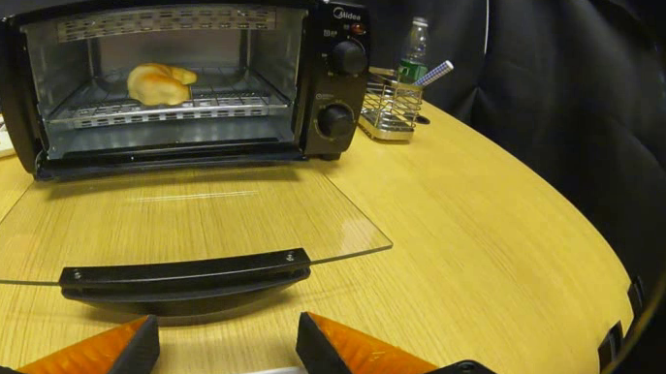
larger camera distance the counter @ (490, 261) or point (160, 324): the counter @ (490, 261)
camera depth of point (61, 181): 21.8 centimeters
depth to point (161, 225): 21.1 centimeters
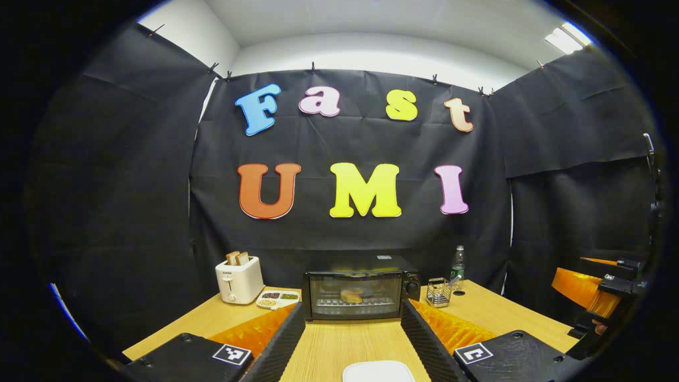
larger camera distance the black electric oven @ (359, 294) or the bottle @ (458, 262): the bottle
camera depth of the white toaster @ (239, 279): 58.9 centimeters
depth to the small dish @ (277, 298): 64.7 centimeters
